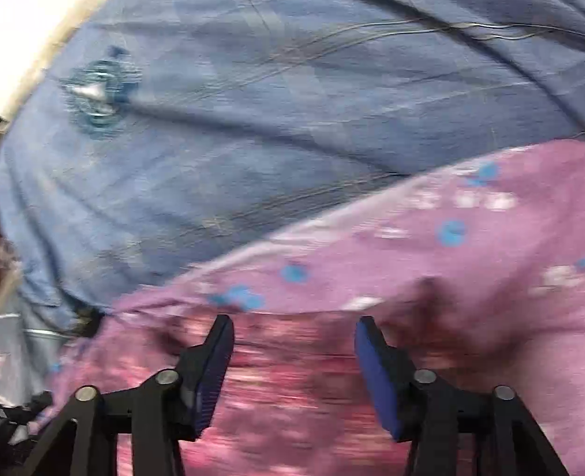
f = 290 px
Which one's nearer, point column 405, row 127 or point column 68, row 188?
Point column 405, row 127, by the look of it.
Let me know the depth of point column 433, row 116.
That's 22.0 centimeters.
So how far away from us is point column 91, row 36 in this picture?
Close to 23.7 centimeters.
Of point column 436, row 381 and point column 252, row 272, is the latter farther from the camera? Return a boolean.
True
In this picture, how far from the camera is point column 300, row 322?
Maybe 21.9 centimeters.
